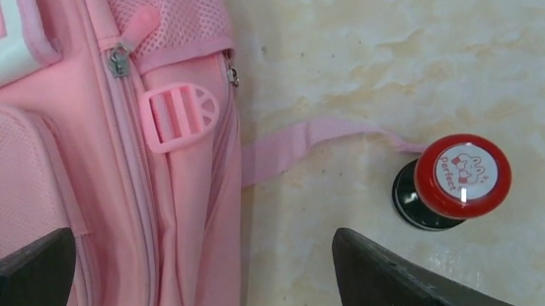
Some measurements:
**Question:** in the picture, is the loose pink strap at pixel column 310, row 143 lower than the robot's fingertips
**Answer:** Nope.

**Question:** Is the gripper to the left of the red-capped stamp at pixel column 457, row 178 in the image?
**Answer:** yep

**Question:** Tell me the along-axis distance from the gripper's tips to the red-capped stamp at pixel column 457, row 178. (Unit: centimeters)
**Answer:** The forward distance from the fingertips along the gripper's axis to the red-capped stamp at pixel column 457, row 178 is 3.0 centimeters.

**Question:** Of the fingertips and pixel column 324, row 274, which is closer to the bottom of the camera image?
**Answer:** Pixel column 324, row 274 is closer to the bottom edge than the fingertips.

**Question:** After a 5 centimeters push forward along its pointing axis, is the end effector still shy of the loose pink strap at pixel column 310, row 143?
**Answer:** yep

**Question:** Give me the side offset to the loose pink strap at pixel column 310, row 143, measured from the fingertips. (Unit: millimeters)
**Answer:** Taken left-right from the claw, the loose pink strap at pixel column 310, row 143 is located 63 millimeters right.

